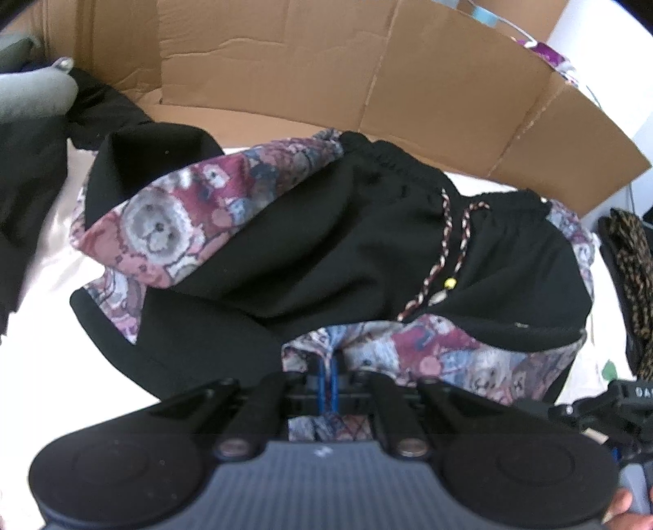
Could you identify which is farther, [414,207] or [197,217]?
[414,207]

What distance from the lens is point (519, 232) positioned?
0.28m

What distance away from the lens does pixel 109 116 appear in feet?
0.82

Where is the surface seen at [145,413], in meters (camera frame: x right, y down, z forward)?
(-0.048, 0.034, 0.065)

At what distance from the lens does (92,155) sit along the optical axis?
21.5 centimetres

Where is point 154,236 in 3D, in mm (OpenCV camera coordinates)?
(-81, -23, 124)

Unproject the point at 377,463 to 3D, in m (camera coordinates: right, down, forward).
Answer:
(0.010, 0.036, 0.053)

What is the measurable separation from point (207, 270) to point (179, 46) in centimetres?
37.2

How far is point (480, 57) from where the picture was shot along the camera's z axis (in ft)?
0.78

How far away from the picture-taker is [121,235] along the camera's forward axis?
11.4 centimetres

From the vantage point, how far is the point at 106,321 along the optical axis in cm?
16.2

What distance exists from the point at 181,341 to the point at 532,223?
1.214 feet

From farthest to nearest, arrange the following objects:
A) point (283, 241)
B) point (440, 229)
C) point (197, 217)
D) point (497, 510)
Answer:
1. point (440, 229)
2. point (283, 241)
3. point (197, 217)
4. point (497, 510)

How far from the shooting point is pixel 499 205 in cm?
29.5

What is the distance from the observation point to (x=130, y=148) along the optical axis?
0.505 feet

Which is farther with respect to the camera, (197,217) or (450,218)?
(450,218)

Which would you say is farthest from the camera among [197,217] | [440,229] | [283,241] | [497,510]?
[440,229]

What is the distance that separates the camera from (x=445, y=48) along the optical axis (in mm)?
243

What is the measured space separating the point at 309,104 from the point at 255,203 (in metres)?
0.27

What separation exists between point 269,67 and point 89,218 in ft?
1.09

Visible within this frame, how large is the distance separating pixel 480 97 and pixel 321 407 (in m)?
0.39

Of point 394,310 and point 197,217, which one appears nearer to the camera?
point 197,217

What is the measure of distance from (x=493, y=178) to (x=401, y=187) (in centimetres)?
21.5
